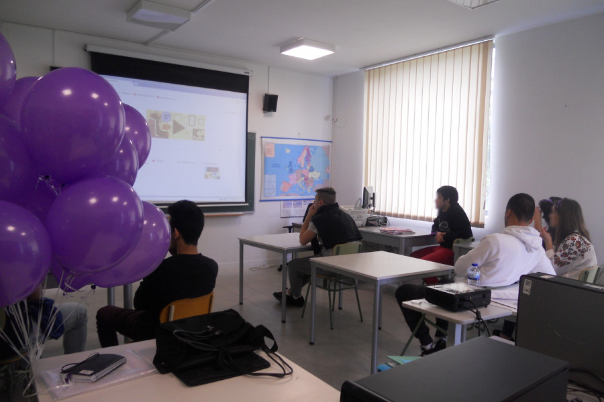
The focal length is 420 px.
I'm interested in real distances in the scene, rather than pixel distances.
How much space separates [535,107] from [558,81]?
310 mm

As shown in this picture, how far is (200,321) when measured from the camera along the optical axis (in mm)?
1561

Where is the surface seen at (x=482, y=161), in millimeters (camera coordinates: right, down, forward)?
(2047, -446, 4738)

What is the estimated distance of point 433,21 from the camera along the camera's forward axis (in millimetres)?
4160

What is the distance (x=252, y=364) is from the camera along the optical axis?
1423mm

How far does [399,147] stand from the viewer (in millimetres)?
5742

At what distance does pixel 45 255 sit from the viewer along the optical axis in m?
1.27

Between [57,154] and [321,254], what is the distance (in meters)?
3.11

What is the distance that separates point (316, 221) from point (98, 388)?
9.25ft

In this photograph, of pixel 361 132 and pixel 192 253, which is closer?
pixel 192 253

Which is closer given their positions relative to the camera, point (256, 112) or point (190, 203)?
point (190, 203)

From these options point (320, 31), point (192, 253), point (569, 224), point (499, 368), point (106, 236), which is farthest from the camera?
point (320, 31)

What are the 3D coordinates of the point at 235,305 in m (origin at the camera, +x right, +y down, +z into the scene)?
(-0.69, 1.09, 4.36)

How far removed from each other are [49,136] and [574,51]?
4.52 m

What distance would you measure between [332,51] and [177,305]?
13.0 feet

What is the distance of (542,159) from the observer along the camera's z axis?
426cm

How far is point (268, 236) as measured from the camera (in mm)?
4551

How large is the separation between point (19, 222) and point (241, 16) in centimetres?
353

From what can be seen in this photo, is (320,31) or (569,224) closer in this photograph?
(569,224)

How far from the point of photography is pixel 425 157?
538cm

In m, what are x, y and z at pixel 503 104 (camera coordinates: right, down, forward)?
(2.21, -1.06, 4.57)

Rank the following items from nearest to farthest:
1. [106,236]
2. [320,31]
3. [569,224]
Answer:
[106,236]
[569,224]
[320,31]

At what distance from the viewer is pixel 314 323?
347cm
